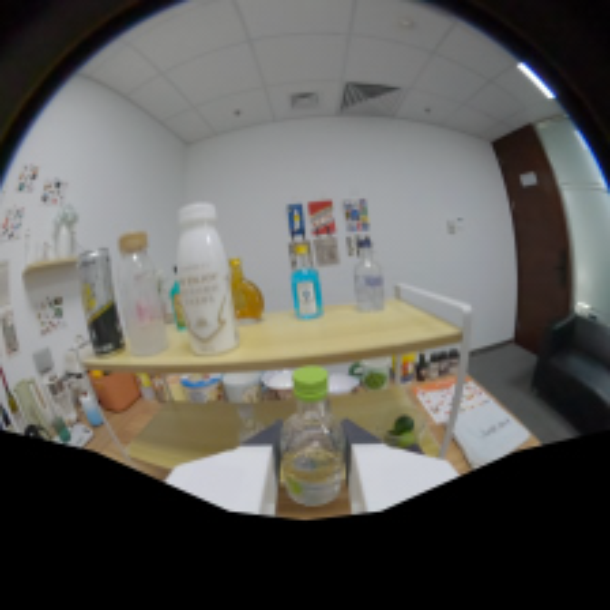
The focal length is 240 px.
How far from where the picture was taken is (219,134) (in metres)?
1.759

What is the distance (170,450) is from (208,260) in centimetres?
30.5

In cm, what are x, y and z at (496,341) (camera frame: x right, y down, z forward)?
(224.4, 41.1, 207.6)

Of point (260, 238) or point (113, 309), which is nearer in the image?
point (113, 309)

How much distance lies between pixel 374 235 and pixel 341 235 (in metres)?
0.286

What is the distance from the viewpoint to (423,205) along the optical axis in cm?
184.7

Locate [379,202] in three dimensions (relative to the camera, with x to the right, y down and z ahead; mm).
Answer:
(650, -905, 1863)

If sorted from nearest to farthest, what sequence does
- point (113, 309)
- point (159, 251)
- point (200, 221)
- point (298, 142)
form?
point (200, 221), point (113, 309), point (159, 251), point (298, 142)

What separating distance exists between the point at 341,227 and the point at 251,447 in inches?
78.66

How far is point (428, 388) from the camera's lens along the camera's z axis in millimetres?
621

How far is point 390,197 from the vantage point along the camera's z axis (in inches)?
72.83

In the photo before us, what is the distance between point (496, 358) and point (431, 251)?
1394mm

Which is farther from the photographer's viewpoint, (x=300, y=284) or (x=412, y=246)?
(x=412, y=246)

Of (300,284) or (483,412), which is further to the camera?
(483,412)

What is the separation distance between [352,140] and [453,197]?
1116 millimetres

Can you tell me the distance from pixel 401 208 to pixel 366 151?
62.6 centimetres

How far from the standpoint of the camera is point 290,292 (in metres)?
2.030

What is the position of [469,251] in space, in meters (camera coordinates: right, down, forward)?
(1.637, -0.546, 1.906)

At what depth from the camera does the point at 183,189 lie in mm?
1839

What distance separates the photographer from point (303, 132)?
1.752 meters

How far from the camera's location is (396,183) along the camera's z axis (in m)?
1.822

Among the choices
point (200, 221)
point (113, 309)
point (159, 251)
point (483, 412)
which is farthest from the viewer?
point (159, 251)

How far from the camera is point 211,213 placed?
0.204 m
